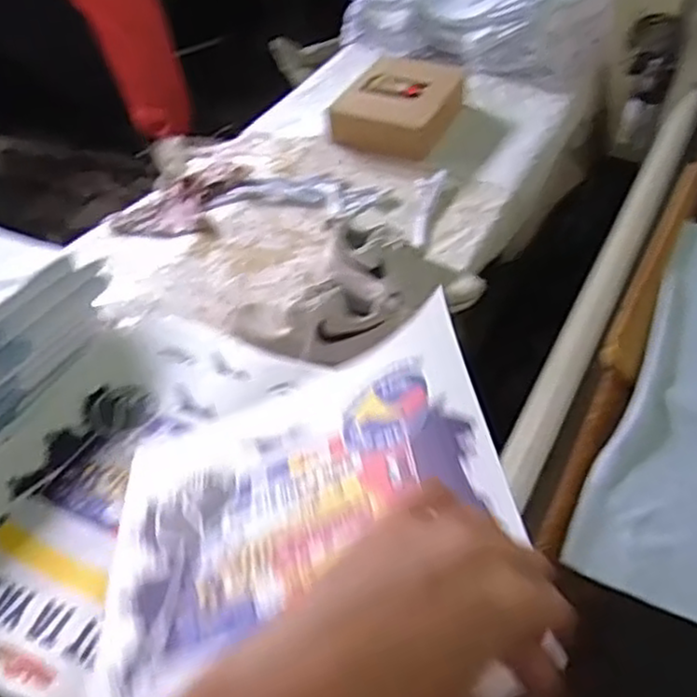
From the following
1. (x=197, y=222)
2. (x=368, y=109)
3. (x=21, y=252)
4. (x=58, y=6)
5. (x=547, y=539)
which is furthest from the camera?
(x=58, y=6)

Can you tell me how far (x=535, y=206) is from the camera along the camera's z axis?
4.492 ft

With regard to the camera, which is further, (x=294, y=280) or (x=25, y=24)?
(x=25, y=24)

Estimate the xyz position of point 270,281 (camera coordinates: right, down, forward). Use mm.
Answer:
(-120, -104, 1111)

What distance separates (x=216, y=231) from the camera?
120.2cm

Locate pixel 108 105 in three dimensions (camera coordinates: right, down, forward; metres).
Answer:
(-0.877, -0.889, 2.649)

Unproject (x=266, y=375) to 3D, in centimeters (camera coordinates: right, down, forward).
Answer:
(-9.5, 3.1, 84.6)

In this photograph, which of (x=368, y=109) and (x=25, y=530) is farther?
(x=368, y=109)

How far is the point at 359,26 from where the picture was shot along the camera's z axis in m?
1.774

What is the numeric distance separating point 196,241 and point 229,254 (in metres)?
0.066

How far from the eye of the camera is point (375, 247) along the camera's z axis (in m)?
1.036

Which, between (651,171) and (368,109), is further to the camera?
(368,109)

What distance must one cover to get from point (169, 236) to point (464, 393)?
33.27 inches

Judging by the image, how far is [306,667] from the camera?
227 mm

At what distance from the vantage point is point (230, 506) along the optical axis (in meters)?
0.549

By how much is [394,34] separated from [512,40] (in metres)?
0.285

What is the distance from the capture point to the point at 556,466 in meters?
0.597

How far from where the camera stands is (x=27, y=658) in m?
0.636

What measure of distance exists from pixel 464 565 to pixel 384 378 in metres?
0.325

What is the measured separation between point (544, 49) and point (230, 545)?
57.47 inches

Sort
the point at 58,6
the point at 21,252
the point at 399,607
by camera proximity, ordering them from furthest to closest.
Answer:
the point at 58,6, the point at 21,252, the point at 399,607

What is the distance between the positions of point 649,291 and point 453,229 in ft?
1.727

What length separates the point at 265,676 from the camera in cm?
22.5
